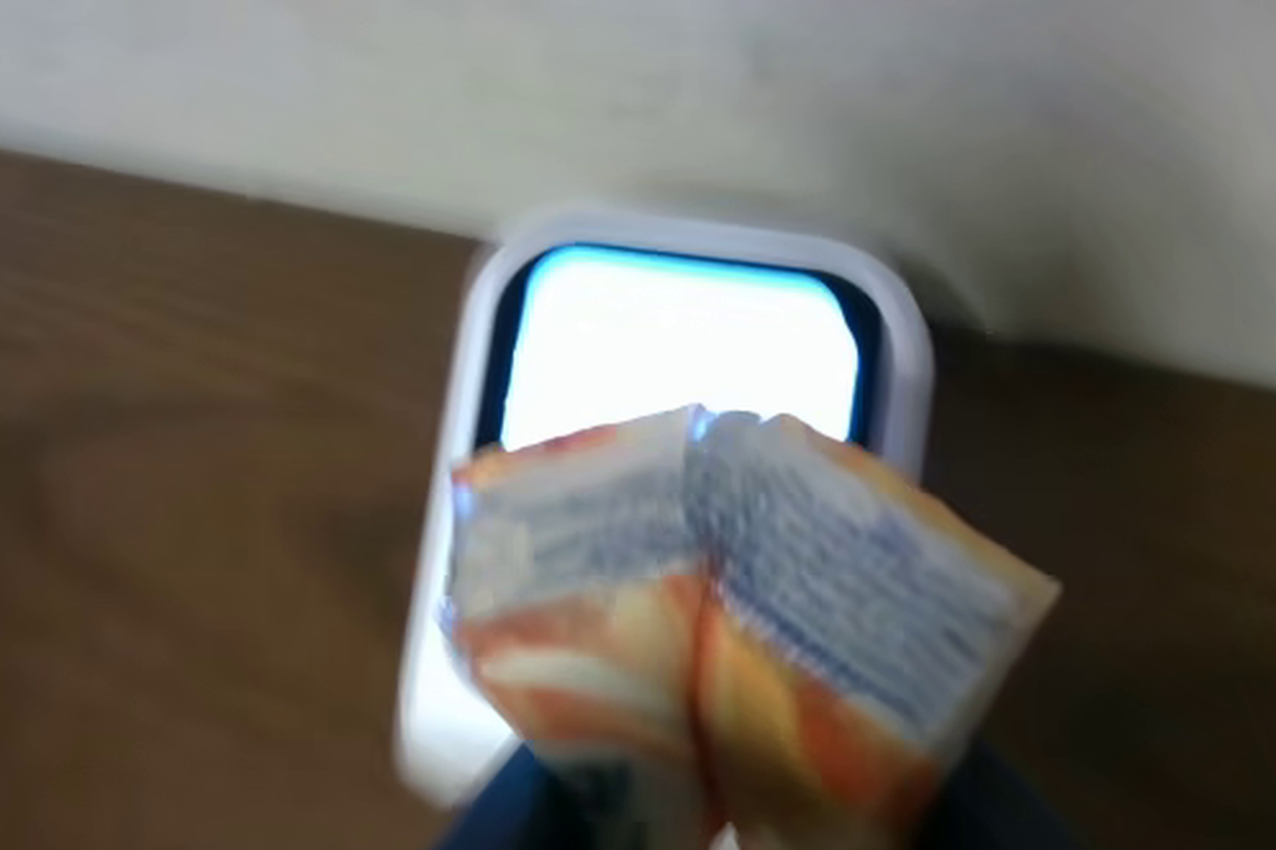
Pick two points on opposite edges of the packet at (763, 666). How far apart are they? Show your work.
True size ≈ 4.6 cm
Edge pixels: (460, 654), (998, 676)
Size in pixels = sqrt((998 - 460)^2 + (676 - 654)^2) = 538 px
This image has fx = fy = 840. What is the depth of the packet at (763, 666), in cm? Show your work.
Distance = focal length * true size / size in pixels = 840 * 4.6 / 538 = 7.2 cm
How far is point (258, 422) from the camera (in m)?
0.242
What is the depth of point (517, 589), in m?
0.072
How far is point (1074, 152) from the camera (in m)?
0.179
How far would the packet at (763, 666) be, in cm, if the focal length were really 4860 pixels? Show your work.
Distance = focal length * true size / size in pixels = 4860 * 4.6 / 538 = 41.6 cm
